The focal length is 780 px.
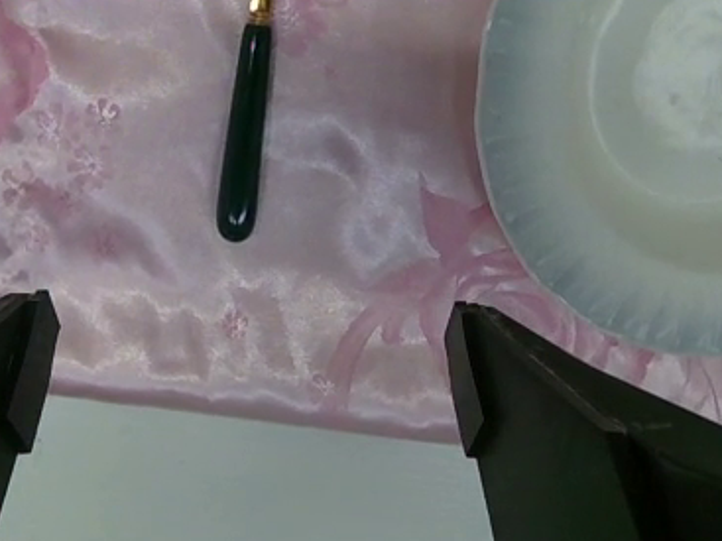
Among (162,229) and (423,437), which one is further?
(423,437)

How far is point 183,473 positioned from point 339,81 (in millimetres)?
186

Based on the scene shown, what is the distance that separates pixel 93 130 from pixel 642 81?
205 mm

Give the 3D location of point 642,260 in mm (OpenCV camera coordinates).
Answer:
(104, -4, 301)

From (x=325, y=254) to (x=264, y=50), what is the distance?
0.084m

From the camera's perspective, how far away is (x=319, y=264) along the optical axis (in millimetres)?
311

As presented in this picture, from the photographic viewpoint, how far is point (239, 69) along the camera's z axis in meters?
0.277

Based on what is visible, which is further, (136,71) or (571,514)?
(136,71)

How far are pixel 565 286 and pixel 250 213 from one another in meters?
0.120

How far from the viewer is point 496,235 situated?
31.5 centimetres

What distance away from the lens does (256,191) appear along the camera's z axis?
29.4cm

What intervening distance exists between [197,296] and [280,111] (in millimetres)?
82

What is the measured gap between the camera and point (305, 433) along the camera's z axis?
0.345 metres

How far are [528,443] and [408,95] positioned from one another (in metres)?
0.196

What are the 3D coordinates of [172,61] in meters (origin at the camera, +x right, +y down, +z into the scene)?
(-0.069, -0.076, 0.274)

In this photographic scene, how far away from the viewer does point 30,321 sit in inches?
5.64

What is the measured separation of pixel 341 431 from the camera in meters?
0.344

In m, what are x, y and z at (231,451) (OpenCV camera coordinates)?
(-0.058, 0.080, 0.344)

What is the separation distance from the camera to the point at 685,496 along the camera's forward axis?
0.240 ft

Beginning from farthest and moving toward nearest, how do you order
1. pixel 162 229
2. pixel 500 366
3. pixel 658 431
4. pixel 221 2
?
pixel 162 229, pixel 221 2, pixel 500 366, pixel 658 431

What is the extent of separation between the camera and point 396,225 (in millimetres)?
309

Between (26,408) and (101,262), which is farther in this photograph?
(101,262)

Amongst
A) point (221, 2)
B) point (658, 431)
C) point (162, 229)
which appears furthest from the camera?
point (162, 229)
